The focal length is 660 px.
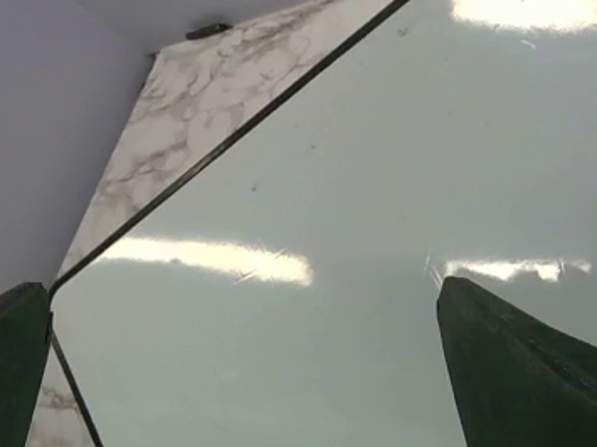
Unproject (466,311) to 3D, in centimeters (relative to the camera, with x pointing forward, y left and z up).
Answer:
(12.8, -3.2, -1.7)

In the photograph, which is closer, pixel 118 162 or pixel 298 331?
pixel 298 331

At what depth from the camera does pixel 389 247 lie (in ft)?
1.111

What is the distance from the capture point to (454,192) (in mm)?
326

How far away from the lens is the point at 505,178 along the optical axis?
316 mm

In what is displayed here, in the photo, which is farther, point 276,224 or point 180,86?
point 180,86

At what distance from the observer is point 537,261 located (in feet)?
1.013

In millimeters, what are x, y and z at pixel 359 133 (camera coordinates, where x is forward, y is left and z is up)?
(349, -32, 47)

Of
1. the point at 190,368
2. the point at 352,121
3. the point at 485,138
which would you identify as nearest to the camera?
the point at 485,138

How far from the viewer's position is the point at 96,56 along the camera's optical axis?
920mm

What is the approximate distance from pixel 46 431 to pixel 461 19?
1.966ft

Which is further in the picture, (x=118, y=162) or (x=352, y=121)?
(x=118, y=162)

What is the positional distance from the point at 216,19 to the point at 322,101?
533 mm

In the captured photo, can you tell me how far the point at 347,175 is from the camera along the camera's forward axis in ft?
1.148

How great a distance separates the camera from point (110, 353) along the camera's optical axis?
1.352 feet

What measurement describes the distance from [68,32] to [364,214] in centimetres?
69.6

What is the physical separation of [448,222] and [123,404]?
22.7cm

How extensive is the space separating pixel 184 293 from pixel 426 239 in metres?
0.148

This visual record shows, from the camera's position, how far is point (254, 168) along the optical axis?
0.374 metres

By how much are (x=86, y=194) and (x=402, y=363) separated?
688 mm

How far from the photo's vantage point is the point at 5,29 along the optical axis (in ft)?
2.713

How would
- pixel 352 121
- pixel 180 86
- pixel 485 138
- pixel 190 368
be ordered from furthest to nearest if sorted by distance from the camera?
pixel 180 86 > pixel 190 368 > pixel 352 121 > pixel 485 138

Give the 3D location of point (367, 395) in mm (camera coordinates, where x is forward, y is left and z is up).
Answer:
(341, -35, -88)
